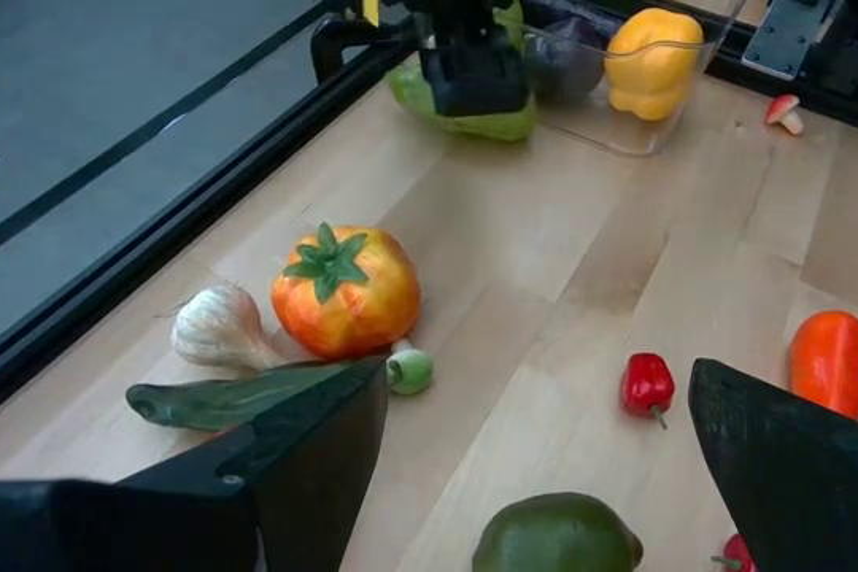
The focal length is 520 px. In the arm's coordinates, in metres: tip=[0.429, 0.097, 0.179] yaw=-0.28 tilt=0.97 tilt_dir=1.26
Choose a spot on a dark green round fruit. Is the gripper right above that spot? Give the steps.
Dark green round fruit: pixel (558, 533)
Going straight down, the gripper lands at: (507, 526)
Offset right in the image ≈ 0.022 m
Offset up in the image ≈ -0.004 m
Image right, in the arm's axes = (cos(yaw), sin(yaw)) = (cos(-0.28), sin(-0.28)) = (0.961, -0.276)
Image up, in the arm's axes = (-sin(yaw), cos(yaw)) = (0.276, 0.961)
Move = offset right × image right + offset up × image up = 0.022 × (0.961, -0.276) + (-0.004) × (0.276, 0.961) = (0.020, -0.010) m
Goal = tip + move = (0.429, 0.097) + (0.020, -0.010) = (0.449, 0.087) m
Distance to move = √(0.020² + (-0.010)²) = 0.022 m
Lined up (within 0.02 m)? 0.022 ≥ 0.02, so no
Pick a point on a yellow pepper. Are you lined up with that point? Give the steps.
Yellow pepper: pixel (649, 70)
Going straight down, the gripper lands at: (507, 526)
Offset right in the image ≈ 0.113 m
Offset up in the image ≈ 0.321 m
Image right, in the arm's axes = (cos(yaw), sin(yaw)) = (cos(-0.28), sin(-0.28)) = (0.961, -0.276)
Image up, in the arm's axes = (-sin(yaw), cos(yaw)) = (0.276, 0.961)
Move = offset right × image right + offset up × image up = 0.113 × (0.961, -0.276) + 0.321 × (0.276, 0.961) = (0.197, 0.277) m
Goal = tip + move = (0.429, 0.097) + (0.197, 0.277) = (0.626, 0.374) m
Distance to move = √(0.197² + 0.277²) = 0.340 m
Lined up (within 0.02 m)? 0.340 ≥ 0.02, so no
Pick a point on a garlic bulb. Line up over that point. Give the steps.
Garlic bulb: pixel (218, 339)
Going straight down, the gripper lands at: (507, 526)
Offset right in the image ≈ -0.158 m
Offset up in the image ≈ 0.094 m
Image right, in the arm's axes = (cos(yaw), sin(yaw)) = (cos(-0.28), sin(-0.28)) = (0.961, -0.276)
Image up, in the arm's axes = (-sin(yaw), cos(yaw)) = (0.276, 0.961)
Move = offset right × image right + offset up × image up = -0.158 × (0.961, -0.276) + 0.094 × (0.276, 0.961) = (-0.126, 0.134) m
Goal = tip + move = (0.429, 0.097) + (-0.126, 0.134) = (0.303, 0.231) m
Distance to move = √((-0.126)² + 0.134²) = 0.184 m
Lined up before the move (within 0.02 m)? 0.184 ≥ 0.02, so no
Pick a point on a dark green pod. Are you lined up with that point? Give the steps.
Dark green pod: pixel (204, 405)
Going straight down, the gripper lands at: (507, 526)
Offset right in the image ≈ -0.156 m
Offset up in the image ≈ 0.057 m
Image right, in the arm's axes = (cos(yaw), sin(yaw)) = (cos(-0.28), sin(-0.28)) = (0.961, -0.276)
Image up, in the arm's axes = (-sin(yaw), cos(yaw)) = (0.276, 0.961)
Move = offset right × image right + offset up × image up = -0.156 × (0.961, -0.276) + 0.057 × (0.276, 0.961) = (-0.134, 0.098) m
Goal = tip + move = (0.429, 0.097) + (-0.134, 0.098) = (0.295, 0.195) m
Distance to move = √((-0.134)² + 0.098²) = 0.166 m
Lined up (within 0.02 m)? 0.166 ≥ 0.02, so no
